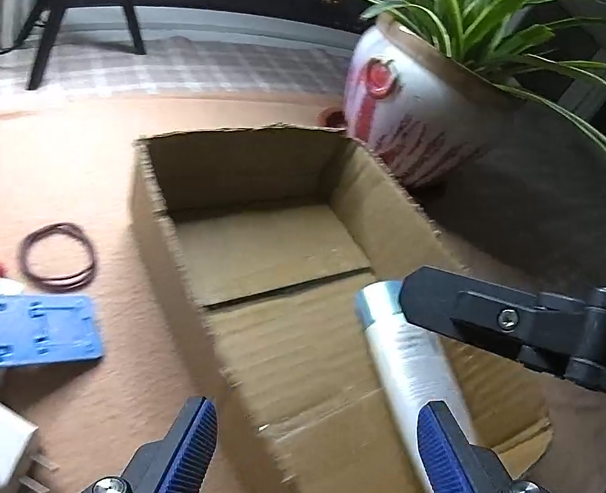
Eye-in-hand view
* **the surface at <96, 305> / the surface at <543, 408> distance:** 0.27 m
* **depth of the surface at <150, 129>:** 0.34 m
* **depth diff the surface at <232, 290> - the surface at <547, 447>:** 0.07 m
